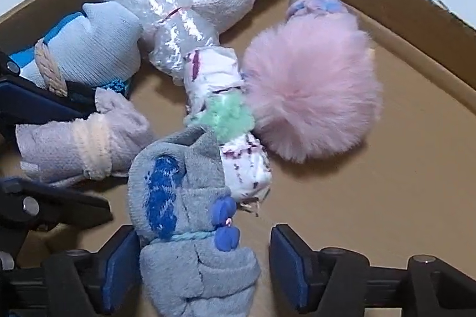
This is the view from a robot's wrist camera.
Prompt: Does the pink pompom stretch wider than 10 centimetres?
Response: No

